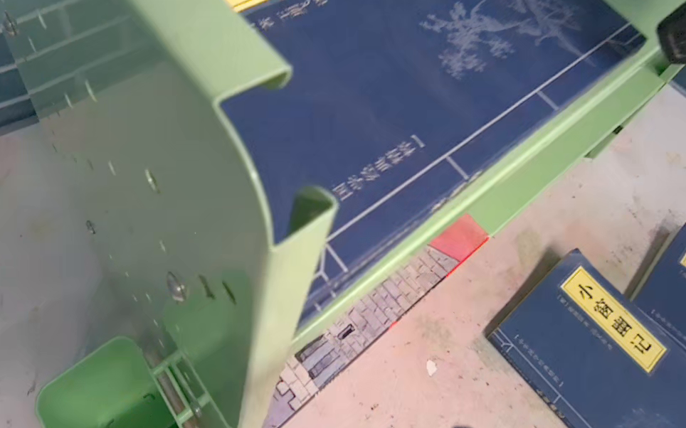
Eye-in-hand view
Check: the spot at (97, 424) nearer than 200 mm to camera? True or false? Answer: False
For my depth test, please say which of the spot at (217, 61) and the spot at (412, 38) is the farther object. Answer: The spot at (412, 38)
does the camera sit more than 300 mm from the spot at (442, 287)
True or false? Answer: True
distance camera the spot at (416, 67)
[millimeters] Answer: 148 mm
Find the real distance, not the image one, between the spot at (403, 222) and the spot at (412, 38). [millimeters] Answer: 62 mm
What's the spatial distance between the spot at (416, 67) and the spot at (92, 325), in millimeters? Answer: 356 mm
I need to know: is the spot at (92, 325) nearer the camera than the spot at (403, 222) is? True or false? Answer: False
If you stretched a string from the spot at (442, 287) straight to the spot at (217, 61), how long would it be, in millimeters? Answer: 431 mm
